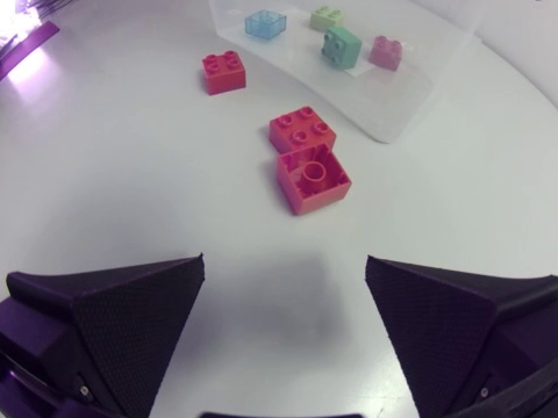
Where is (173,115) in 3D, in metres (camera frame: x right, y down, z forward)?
(-0.084, -0.073, 0.189)

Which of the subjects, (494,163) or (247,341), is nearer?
(247,341)

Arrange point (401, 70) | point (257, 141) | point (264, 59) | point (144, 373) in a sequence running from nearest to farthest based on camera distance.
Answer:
point (144, 373)
point (401, 70)
point (257, 141)
point (264, 59)

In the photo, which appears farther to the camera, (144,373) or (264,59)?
(264,59)

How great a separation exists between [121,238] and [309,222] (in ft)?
0.387

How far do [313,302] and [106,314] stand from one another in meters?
0.108

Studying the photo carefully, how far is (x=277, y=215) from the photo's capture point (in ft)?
0.513

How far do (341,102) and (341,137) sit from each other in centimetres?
3.2

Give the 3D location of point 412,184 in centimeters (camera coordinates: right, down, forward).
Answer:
(9.4, -1.7, 17.1)

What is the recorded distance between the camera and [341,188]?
143mm

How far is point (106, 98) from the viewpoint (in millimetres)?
200

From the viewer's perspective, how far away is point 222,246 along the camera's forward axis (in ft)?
0.481

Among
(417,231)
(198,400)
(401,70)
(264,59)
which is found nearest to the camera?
(198,400)

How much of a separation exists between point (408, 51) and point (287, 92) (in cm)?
10.9

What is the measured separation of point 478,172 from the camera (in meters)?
0.180

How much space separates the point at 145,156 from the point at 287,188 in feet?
0.349

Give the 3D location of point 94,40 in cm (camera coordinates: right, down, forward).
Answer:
(-28.0, -24.6, 26.1)

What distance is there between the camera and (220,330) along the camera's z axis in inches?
4.99

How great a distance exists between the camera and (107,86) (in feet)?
0.681

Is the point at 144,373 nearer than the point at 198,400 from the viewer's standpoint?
Yes

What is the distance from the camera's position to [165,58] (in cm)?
22.6

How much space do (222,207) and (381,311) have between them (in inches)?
4.21

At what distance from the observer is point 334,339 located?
127mm
